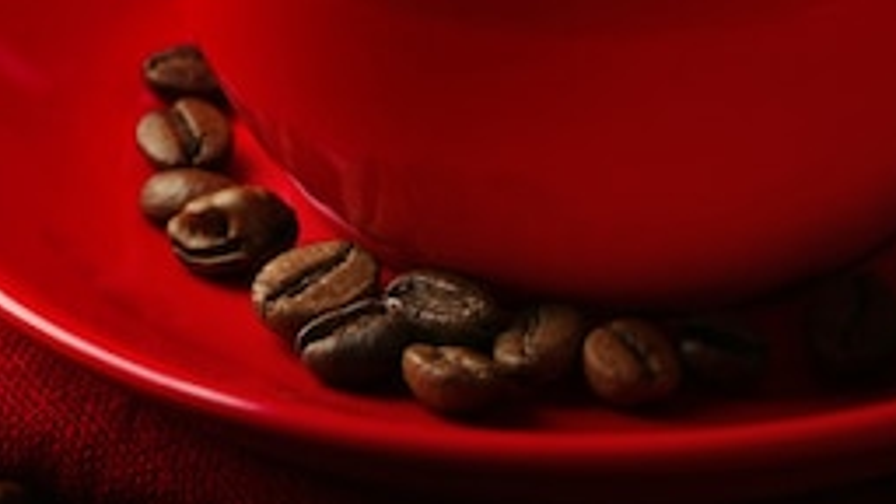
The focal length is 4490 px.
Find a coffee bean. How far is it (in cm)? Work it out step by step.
Pixel: (313, 285)
Opposite edges: (253, 309), (372, 260)
Apparent size = √((372 − 253)² + (309 − 260)²) = 129 px
Physical size ≈ 1.3 cm
Depth = focal length × physical size ÷ apparent size = 4490 × 1.3 ÷ 129 = 45.2 cm
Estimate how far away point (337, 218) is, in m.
0.46
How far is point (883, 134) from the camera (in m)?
0.44
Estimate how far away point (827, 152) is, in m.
0.43
